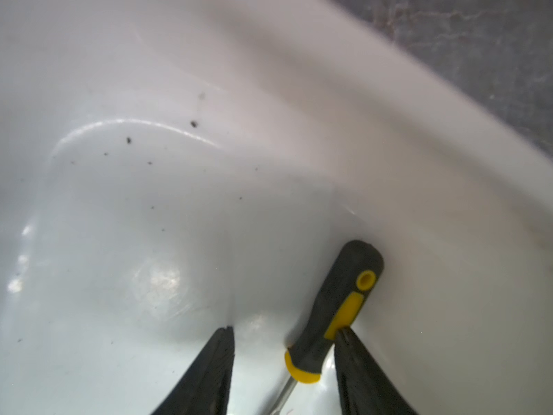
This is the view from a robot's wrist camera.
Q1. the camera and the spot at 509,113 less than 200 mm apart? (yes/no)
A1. Yes

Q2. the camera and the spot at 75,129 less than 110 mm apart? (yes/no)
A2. Yes

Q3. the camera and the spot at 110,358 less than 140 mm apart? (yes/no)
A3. Yes

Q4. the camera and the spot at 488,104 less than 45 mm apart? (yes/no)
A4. No

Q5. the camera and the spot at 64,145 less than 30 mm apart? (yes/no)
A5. No

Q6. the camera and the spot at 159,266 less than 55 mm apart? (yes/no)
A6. No

